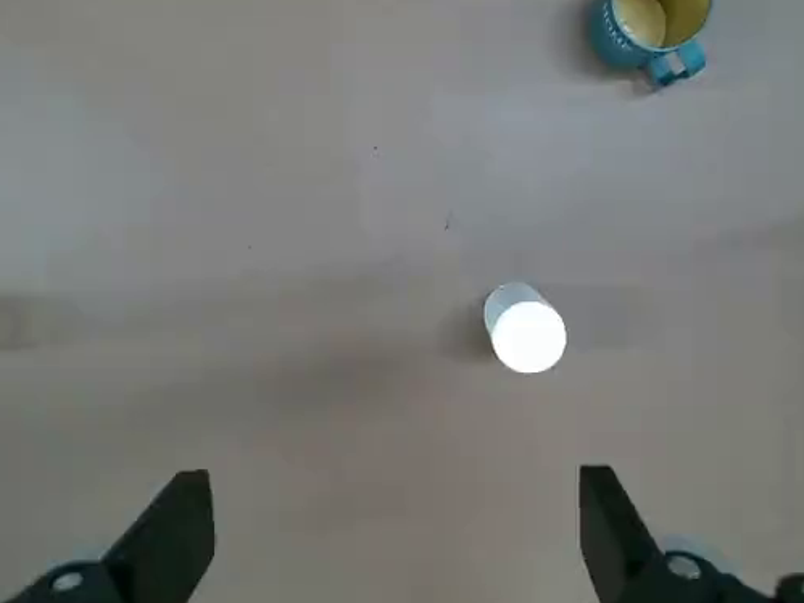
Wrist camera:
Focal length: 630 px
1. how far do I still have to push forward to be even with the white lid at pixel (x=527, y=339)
32.4 cm.
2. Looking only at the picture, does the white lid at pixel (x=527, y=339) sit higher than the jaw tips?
Yes.
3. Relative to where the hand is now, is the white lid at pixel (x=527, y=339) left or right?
Right.
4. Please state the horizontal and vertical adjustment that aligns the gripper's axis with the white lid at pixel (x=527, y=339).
Right: 7.8 cm and down: 5.0 cm.
